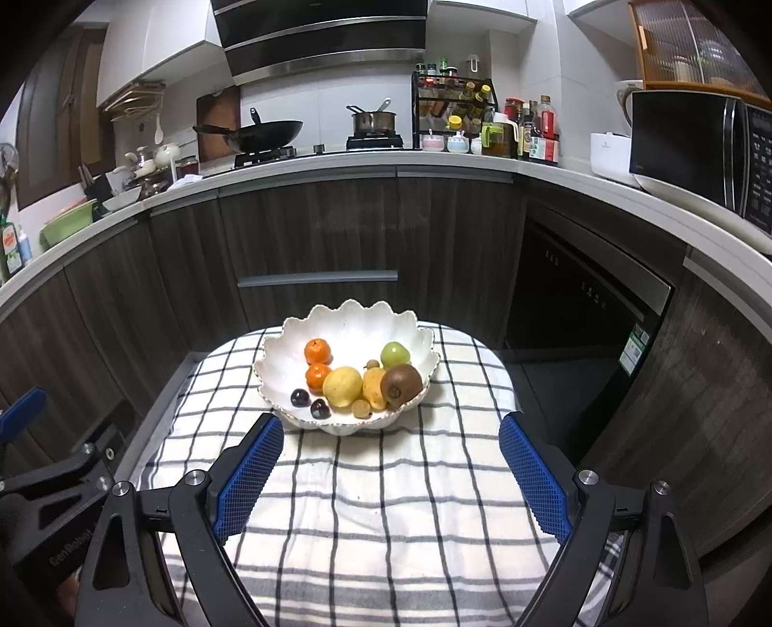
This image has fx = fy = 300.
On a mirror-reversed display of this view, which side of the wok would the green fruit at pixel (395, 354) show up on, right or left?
Left
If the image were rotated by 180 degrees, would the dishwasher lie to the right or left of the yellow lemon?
Left
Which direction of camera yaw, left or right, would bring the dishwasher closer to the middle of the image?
Right
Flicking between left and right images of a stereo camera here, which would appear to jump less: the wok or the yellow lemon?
The wok
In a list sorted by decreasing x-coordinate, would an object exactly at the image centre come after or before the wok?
Before
